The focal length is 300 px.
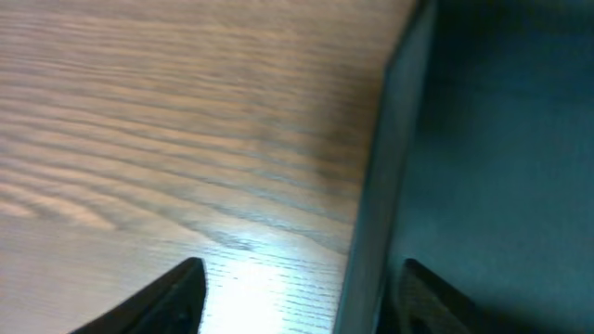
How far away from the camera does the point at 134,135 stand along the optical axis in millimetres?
200

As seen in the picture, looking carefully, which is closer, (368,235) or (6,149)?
(368,235)

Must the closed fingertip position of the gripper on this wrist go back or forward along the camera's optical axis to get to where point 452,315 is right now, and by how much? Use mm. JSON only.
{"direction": "back", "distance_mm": 34}

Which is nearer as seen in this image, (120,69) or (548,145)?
(548,145)

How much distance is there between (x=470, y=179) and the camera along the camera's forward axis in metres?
0.17

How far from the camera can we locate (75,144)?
205mm

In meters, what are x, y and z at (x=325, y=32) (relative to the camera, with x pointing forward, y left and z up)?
(0.186, -0.016, 0.084)

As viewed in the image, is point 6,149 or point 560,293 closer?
point 560,293

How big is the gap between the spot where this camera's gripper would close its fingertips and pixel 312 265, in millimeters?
94

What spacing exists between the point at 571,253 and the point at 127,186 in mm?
272

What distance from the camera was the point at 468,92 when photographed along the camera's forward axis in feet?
0.57

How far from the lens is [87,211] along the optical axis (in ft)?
0.67

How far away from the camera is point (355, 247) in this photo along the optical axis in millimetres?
182

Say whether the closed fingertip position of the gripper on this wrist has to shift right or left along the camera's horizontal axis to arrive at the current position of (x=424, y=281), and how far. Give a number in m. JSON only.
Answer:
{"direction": "right", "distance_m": 0.033}

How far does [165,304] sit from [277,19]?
0.17m

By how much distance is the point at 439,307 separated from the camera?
0.218 feet

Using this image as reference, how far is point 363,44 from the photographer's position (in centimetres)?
18.3

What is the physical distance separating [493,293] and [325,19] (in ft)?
0.62

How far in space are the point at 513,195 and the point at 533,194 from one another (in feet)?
0.04

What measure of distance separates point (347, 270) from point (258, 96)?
12.1 cm

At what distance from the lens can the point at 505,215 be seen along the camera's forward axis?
17.2 centimetres

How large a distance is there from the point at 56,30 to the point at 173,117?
10.8 centimetres

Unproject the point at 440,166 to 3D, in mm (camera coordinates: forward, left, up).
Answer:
(176, -83, 1)

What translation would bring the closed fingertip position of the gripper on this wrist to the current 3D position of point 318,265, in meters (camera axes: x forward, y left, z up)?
(0.090, -0.013, -0.027)

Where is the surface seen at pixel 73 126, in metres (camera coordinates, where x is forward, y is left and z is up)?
(0.205, 0.155, 0.028)
